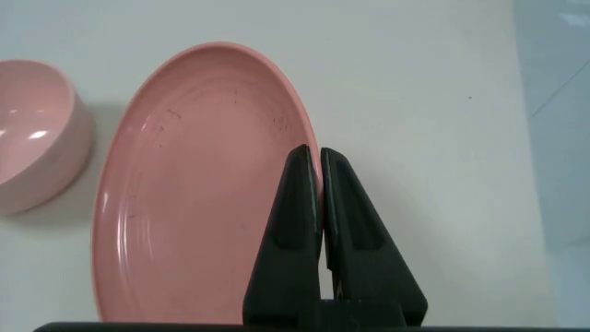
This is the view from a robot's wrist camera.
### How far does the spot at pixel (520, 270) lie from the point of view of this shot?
roughly 27.4 centimetres

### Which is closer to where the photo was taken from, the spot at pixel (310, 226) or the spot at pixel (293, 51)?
the spot at pixel (310, 226)

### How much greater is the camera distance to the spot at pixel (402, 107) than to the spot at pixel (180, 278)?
roughly 20.9 centimetres

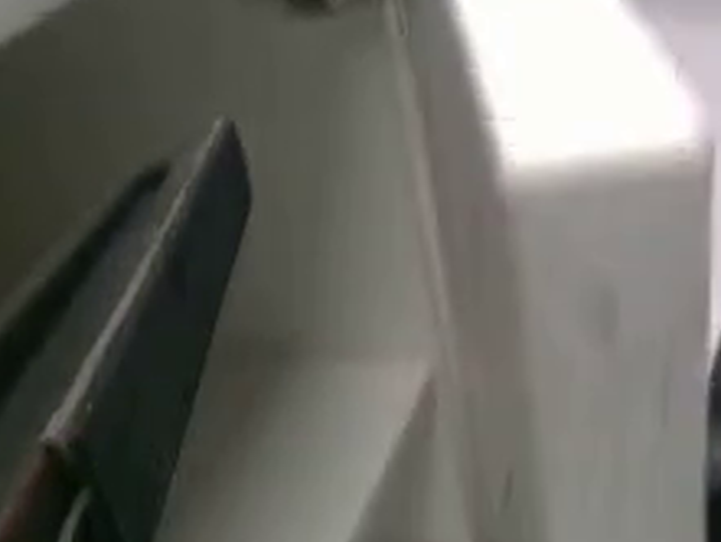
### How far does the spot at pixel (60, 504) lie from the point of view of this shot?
roughly 8.5 centimetres

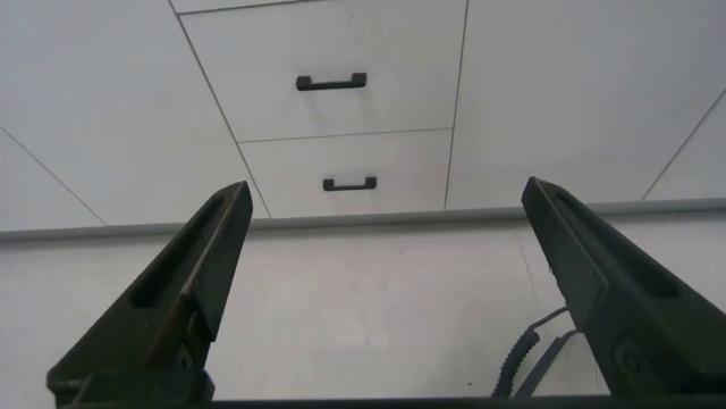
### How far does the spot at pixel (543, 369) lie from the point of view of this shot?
roughly 68.5 centimetres

